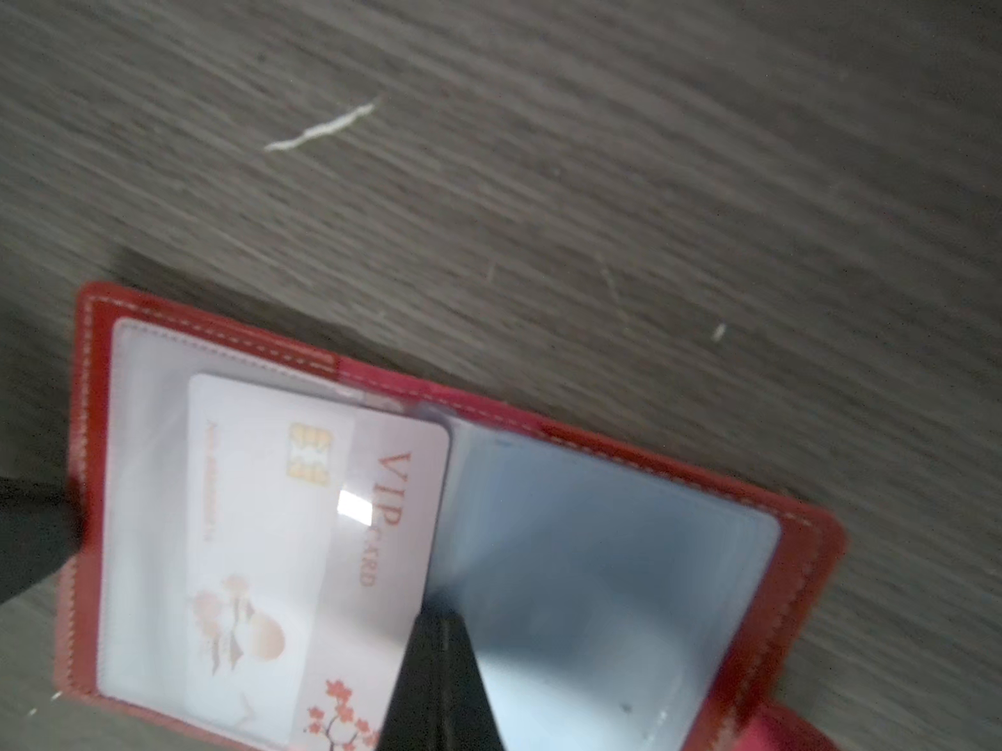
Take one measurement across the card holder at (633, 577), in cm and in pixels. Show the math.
Real span ≈ 15.9 cm
Edges: (70, 484), (762, 697)
Apparent span = √((762 − 70)² + (697 − 484)²) = 724 px
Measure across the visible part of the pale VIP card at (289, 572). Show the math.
Real span ≈ 5.5 cm
Edges: (187, 555), (421, 596)
Apparent span = √((421 − 187)² + (596 − 555)²) = 238 px
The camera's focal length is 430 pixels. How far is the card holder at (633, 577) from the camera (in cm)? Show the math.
Distance from the camera = focal length × real span / apparent span = 430 × 15.9 / 724 = 9.4 cm
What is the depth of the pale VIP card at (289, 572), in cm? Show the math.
Distance from the camera = focal length × real span / apparent span = 430 × 5.5 / 238 = 9.9 cm
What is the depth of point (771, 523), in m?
0.082
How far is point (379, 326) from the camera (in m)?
0.088
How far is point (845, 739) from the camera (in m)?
0.091
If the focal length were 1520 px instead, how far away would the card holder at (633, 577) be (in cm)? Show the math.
Distance from the camera = focal length × real span / apparent span = 1520 × 15.9 / 724 = 33.4 cm
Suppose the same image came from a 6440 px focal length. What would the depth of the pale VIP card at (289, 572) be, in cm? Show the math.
Distance from the camera = focal length × real span / apparent span = 6440 × 5.5 / 238 = 148.8 cm
